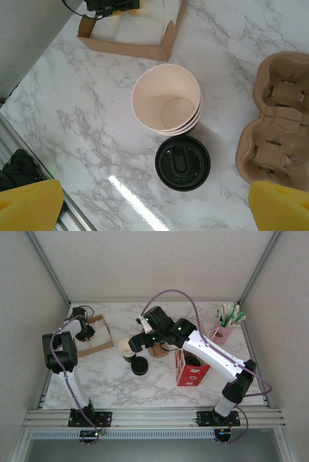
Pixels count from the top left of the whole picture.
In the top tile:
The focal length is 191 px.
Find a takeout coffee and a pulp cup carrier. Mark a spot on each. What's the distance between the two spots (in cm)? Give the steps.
Takeout coffee: pixel (183, 163), depth ≈ 29.1 cm
Pulp cup carrier: pixel (283, 120), depth ≈ 27.2 cm
Offset in the image plane ≈ 15.7 cm
Depth offset = 29.1 - 27.2 = 1.9 cm
Distance = √(offset in the image plane² + depth offset²) = √(15.7² + 1.9²) = 15.8 cm
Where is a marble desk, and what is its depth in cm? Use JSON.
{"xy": [87, 125], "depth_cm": 42.6}
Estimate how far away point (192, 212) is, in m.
0.328
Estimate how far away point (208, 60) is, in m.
0.380
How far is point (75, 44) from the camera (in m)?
0.490
